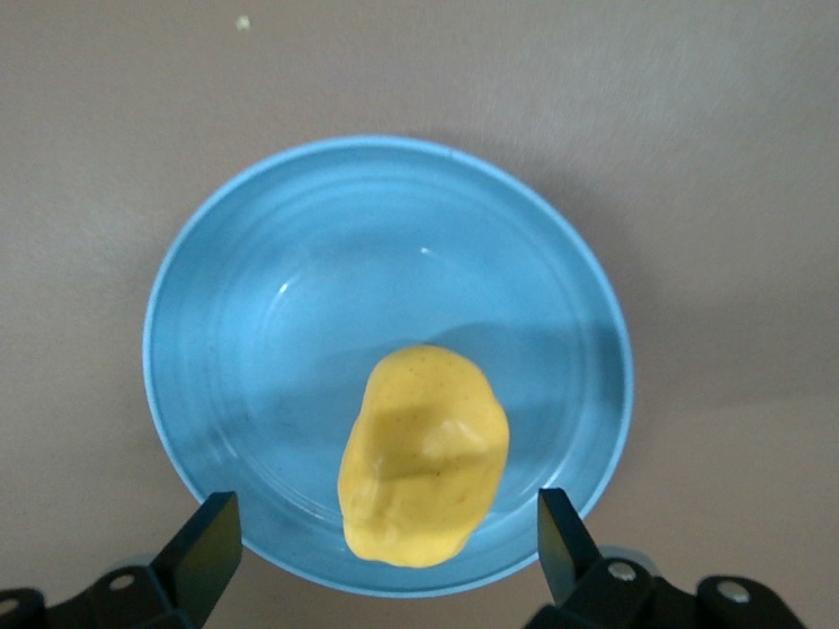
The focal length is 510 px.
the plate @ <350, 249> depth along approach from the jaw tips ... 0.056 m
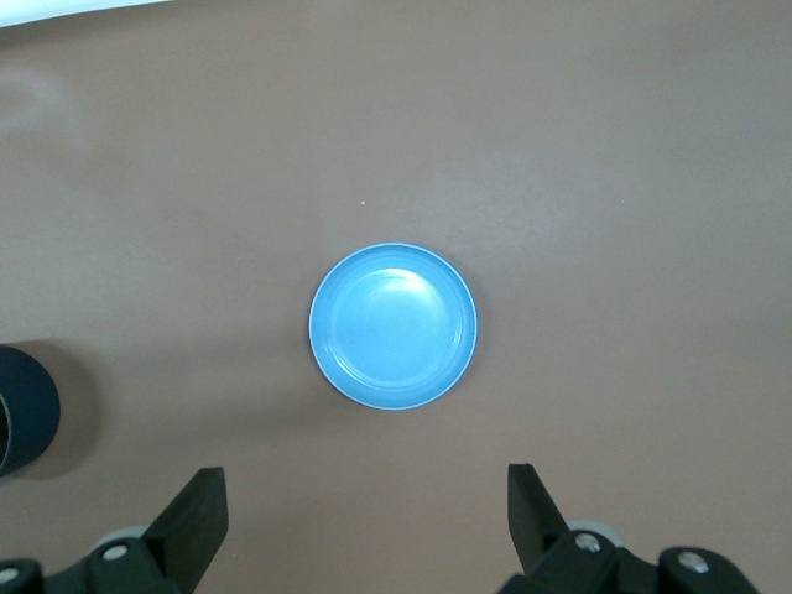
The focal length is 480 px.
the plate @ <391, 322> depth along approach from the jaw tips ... 0.418 m
